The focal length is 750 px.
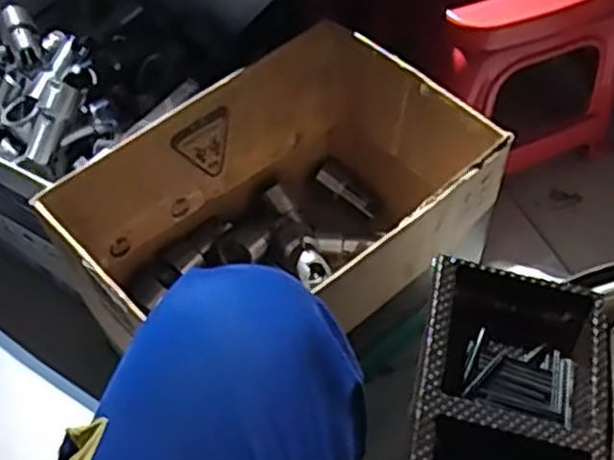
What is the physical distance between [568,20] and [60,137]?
56.2cm

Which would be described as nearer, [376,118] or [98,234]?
[98,234]

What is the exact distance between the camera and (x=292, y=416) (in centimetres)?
39.7

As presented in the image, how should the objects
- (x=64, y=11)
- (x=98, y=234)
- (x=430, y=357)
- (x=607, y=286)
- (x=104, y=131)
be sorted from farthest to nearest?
(x=64, y=11) → (x=104, y=131) → (x=98, y=234) → (x=607, y=286) → (x=430, y=357)

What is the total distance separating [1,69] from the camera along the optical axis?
86.0 cm

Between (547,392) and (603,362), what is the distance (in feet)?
0.134

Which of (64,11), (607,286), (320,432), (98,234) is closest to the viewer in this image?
(320,432)

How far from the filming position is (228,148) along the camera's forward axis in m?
0.800

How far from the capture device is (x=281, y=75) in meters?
0.792

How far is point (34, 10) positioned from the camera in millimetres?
927

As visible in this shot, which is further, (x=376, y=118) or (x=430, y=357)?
(x=376, y=118)

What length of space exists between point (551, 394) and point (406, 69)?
15.15 inches

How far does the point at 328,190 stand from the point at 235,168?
170 millimetres

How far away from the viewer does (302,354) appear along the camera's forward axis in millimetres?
411

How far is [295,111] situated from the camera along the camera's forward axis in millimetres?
830

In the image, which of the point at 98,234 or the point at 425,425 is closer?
the point at 425,425

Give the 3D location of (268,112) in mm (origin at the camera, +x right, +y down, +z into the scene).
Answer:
(-41, -126, 808)

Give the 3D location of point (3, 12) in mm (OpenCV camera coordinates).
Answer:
(-344, -247, 852)

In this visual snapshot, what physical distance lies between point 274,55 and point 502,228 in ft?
1.277

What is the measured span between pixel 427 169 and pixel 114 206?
33.5cm

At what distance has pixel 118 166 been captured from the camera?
2.350ft

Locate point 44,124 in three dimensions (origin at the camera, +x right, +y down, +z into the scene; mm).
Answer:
(-282, -113, 806)

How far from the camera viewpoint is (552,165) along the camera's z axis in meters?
0.967
